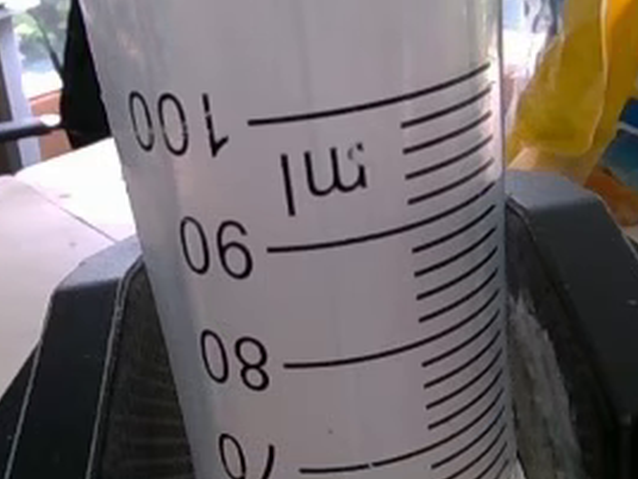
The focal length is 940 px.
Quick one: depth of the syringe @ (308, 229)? roughly 7cm
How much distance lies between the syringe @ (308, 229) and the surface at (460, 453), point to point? roughly 3cm
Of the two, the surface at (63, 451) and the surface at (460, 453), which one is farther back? the surface at (460, 453)
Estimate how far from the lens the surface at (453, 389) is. roughly 8cm
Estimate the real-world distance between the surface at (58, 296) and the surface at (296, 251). roughly 2cm
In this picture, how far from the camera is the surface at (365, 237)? roughly 7cm
